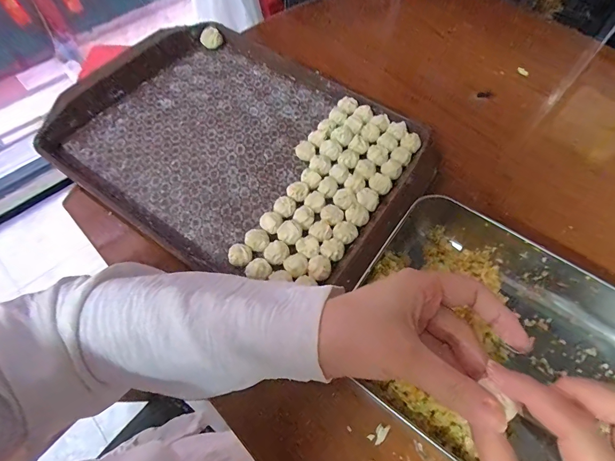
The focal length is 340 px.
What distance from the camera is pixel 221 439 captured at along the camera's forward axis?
499 mm

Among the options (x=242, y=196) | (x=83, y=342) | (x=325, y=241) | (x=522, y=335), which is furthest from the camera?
(x=242, y=196)

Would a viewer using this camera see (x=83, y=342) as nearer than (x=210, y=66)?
Yes

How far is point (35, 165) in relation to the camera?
1.23 meters

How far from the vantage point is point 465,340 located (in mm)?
221

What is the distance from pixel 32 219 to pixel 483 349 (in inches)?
67.37

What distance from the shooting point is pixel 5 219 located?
4.357 feet

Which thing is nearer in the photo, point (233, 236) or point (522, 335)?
point (522, 335)

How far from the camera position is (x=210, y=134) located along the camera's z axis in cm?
41.6

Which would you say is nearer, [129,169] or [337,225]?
[337,225]

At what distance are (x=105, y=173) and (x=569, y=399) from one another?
1.469 ft

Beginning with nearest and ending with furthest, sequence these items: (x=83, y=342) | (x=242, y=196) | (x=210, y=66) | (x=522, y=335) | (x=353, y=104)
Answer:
(x=522, y=335), (x=83, y=342), (x=242, y=196), (x=353, y=104), (x=210, y=66)

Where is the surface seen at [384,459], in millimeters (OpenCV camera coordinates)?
(61, 182, 269)

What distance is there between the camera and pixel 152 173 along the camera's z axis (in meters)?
0.39

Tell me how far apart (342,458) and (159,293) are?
195mm

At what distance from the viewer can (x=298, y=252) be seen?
1.098 feet

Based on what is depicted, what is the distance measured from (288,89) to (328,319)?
354mm

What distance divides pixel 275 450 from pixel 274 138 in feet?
1.06

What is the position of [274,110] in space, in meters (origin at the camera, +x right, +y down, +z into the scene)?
(-0.043, -0.157, 0.442)

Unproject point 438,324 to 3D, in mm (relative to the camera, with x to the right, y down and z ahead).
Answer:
(88, 64, 229)

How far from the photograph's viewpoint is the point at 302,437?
0.28m

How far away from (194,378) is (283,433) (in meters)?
0.09

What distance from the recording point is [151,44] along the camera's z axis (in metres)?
0.46
